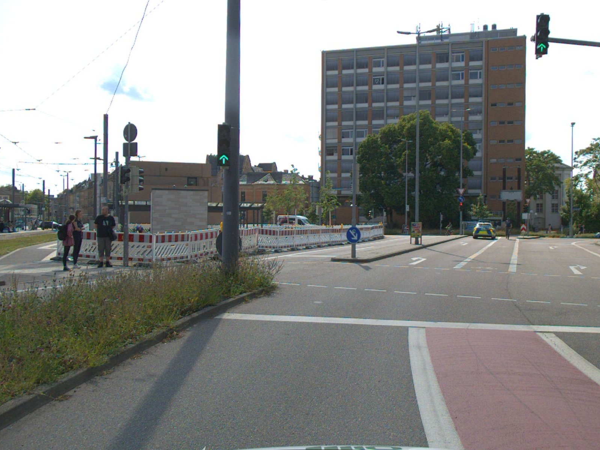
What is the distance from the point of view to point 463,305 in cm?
1130

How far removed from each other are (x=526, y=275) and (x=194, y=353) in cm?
1350

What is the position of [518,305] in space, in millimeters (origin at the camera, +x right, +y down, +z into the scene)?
(4244, 1478, 11613)

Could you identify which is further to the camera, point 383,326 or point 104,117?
point 104,117

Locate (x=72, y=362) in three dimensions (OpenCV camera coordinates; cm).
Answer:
(-208, 119, 562)

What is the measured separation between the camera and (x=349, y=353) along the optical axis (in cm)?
707

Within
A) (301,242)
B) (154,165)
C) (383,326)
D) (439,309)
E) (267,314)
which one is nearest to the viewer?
(383,326)

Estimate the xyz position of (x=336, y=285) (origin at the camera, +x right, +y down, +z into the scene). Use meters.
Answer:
(0.86, 1.34, 14.17)

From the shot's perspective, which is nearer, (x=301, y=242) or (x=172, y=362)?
(x=172, y=362)

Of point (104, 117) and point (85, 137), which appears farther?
point (104, 117)

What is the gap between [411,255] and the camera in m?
25.7

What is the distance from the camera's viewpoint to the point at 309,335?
7925mm

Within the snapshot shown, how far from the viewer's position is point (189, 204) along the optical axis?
30532 millimetres

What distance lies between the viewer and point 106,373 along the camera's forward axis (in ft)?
19.0

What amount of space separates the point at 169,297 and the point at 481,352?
4471 mm

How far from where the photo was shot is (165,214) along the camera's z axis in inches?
1189

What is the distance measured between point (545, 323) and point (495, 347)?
2342 millimetres

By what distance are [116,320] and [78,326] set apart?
0.50m

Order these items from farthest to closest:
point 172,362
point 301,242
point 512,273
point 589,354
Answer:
point 301,242, point 512,273, point 589,354, point 172,362

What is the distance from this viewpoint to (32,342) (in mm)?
6279

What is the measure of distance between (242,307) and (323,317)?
154 centimetres

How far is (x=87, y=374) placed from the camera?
18.0ft

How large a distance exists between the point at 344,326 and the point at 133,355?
3256mm
